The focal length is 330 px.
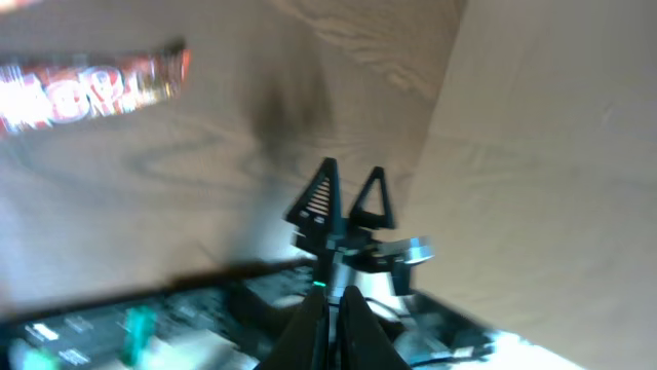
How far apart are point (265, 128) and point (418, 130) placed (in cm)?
48.9

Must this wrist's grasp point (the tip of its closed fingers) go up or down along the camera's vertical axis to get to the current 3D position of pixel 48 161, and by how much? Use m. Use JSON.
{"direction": "up", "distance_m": 0.055}

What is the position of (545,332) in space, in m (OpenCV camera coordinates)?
(0.479, 0.327, 0.735)

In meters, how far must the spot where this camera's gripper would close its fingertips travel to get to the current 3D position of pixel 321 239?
0.238

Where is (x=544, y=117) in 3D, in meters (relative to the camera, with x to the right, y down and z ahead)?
(0.480, -0.152, 0.742)

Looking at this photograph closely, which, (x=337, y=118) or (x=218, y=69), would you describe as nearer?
(x=218, y=69)

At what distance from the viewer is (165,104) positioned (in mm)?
364

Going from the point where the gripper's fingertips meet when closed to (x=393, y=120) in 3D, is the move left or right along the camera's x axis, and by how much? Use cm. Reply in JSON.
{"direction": "right", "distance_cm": 14.0}

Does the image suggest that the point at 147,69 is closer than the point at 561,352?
Yes

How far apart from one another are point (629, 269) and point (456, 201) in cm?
35.9

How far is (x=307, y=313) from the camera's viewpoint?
0.247 ft

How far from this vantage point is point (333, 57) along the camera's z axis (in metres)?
0.534

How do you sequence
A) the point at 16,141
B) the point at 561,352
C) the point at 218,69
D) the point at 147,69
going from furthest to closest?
the point at 561,352 > the point at 218,69 > the point at 147,69 > the point at 16,141

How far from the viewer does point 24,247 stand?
0.308 m

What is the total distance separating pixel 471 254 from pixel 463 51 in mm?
512

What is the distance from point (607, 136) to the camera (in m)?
0.679

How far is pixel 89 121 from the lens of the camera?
317 millimetres

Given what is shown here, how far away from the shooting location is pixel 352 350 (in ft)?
0.200

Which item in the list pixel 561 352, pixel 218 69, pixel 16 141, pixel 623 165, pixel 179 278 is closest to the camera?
pixel 16 141

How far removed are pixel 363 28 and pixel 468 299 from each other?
0.676 m

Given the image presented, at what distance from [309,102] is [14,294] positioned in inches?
16.29

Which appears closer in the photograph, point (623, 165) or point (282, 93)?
point (282, 93)

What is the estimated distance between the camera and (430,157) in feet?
2.922

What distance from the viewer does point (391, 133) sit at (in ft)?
2.447

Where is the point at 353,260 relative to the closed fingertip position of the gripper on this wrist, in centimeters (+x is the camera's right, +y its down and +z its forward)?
(2.6, 4.9, 27.5)

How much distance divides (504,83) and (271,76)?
0.606 metres

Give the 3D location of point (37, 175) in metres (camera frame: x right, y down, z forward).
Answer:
(-0.266, -0.009, 0.299)
